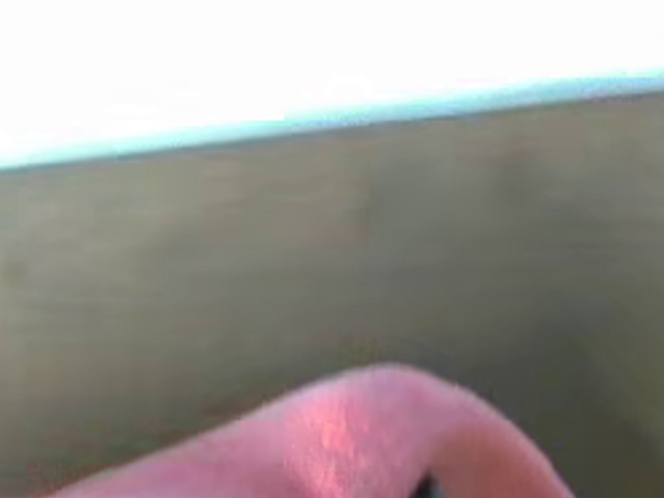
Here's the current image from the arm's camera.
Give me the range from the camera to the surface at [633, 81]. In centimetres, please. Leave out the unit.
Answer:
57.1
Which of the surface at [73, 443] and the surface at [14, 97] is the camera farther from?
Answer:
surface at [14, 97]
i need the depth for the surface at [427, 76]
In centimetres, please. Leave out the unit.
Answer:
59.2
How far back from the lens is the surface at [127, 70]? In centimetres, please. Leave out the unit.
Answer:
58.8
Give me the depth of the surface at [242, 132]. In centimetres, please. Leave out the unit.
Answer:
60.9
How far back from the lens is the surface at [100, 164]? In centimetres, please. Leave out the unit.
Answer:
61.7
